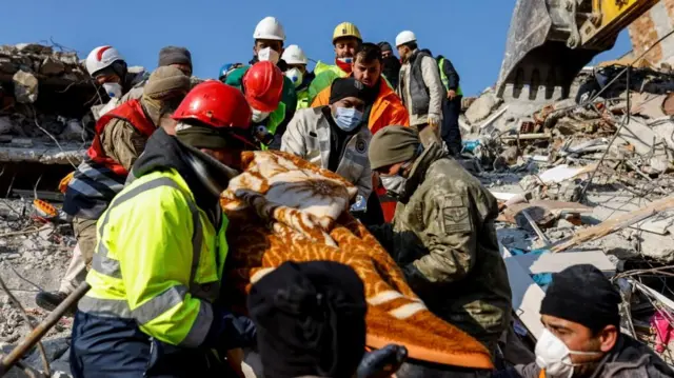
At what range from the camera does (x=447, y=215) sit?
281cm

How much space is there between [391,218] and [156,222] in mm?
2569

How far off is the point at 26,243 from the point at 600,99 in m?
9.59

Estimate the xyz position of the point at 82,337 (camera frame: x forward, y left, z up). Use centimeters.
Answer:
(211, 85, -50)

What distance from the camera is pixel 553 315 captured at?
96.0 inches

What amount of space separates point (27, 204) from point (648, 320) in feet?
18.5

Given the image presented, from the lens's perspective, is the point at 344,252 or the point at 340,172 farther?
the point at 340,172

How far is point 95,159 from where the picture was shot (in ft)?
11.3

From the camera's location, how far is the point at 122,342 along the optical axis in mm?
2076

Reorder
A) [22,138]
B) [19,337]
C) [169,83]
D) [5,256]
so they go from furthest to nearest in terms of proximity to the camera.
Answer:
[22,138]
[5,256]
[19,337]
[169,83]

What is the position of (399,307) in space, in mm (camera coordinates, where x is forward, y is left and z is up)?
(2279, -226, -429)

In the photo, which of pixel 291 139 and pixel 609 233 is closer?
pixel 291 139

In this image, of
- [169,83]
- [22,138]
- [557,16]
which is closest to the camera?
[169,83]

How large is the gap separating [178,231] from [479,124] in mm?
13144

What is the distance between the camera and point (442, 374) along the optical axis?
227 centimetres

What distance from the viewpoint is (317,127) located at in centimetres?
397

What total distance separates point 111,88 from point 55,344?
177 cm

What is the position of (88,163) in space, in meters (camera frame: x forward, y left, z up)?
(3.48, 1.37, 0.14)

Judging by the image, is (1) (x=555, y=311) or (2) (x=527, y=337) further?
(2) (x=527, y=337)

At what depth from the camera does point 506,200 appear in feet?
22.0

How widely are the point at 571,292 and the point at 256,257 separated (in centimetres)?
120

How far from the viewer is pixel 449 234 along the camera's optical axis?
280 centimetres

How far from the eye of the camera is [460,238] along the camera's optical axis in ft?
9.11
